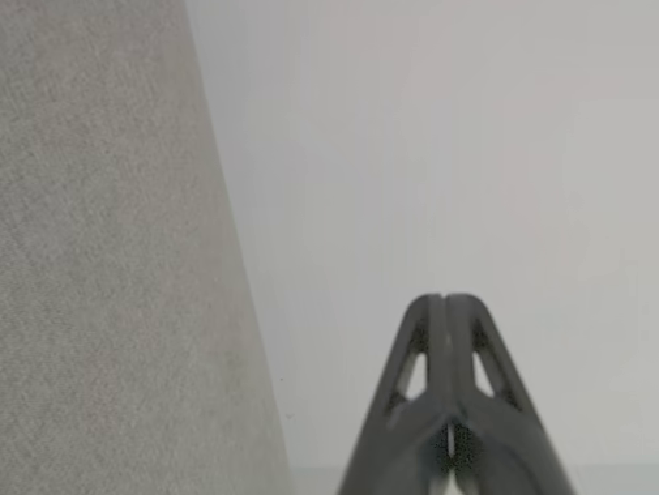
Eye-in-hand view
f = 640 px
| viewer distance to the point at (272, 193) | 0.67 meters. |
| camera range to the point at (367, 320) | 0.74 meters. |
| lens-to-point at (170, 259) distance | 0.34 meters. |
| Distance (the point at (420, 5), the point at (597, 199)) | 0.24 meters. |
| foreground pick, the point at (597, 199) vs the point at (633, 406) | The point at (597, 199). |
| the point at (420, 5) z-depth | 0.53 meters. |
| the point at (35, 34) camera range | 0.24 meters. |
